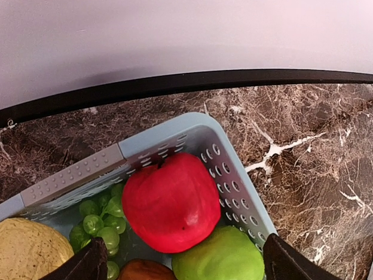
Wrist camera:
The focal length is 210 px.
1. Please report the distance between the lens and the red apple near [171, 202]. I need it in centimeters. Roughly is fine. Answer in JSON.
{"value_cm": 13}
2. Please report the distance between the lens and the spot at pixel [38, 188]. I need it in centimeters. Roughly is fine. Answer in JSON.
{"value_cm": 11}
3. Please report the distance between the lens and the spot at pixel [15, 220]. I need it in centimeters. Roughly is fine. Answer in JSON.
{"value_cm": 9}
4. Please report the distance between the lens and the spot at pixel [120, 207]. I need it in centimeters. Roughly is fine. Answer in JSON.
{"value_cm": 16}
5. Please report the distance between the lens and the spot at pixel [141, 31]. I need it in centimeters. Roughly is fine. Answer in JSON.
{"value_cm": 17}
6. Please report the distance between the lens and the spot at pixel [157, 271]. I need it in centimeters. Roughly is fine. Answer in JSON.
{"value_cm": 14}
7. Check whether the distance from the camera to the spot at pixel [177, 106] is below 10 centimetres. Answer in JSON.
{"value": false}
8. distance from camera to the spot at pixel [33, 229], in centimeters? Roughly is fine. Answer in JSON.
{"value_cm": 10}
